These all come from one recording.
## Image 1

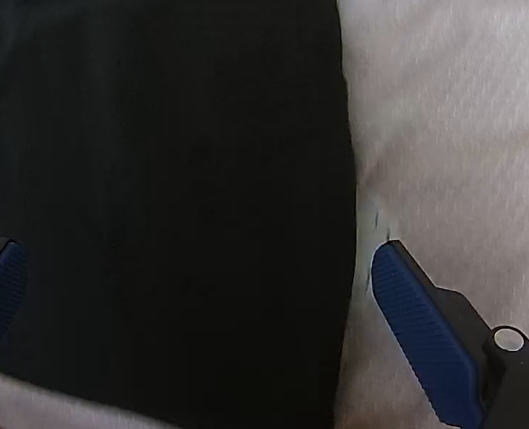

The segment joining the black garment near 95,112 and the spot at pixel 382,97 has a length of 0.115 m.
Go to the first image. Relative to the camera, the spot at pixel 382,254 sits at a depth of 0.115 m.
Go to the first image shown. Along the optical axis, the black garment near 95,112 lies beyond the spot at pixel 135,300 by 0.029 m.
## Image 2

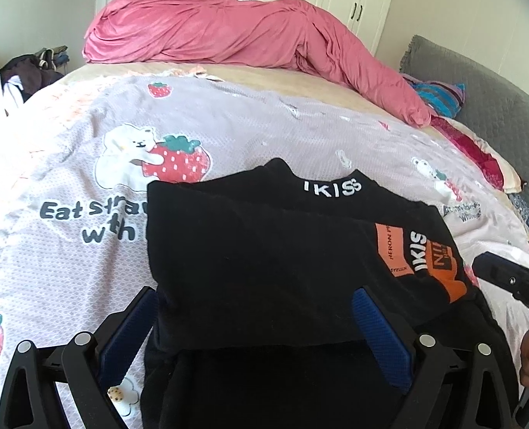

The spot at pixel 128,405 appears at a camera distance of 0.095 m.
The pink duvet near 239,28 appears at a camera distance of 0.733 m.
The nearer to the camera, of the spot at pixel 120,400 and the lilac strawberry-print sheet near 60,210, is the spot at pixel 120,400.
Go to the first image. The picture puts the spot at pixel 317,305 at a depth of 0.130 m.
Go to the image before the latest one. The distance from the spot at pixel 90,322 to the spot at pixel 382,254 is 0.098 m.
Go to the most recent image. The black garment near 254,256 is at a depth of 0.191 m.
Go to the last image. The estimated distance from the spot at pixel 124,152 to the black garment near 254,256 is 0.217 m.
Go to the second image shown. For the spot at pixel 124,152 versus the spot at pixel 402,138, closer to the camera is the spot at pixel 124,152.
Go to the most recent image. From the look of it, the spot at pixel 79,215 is 0.183 m from the camera.
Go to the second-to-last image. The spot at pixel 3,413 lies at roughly 0.157 m from the camera.
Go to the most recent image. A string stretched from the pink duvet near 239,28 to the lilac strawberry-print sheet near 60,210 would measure 0.929 m.
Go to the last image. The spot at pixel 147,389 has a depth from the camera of 0.104 m.
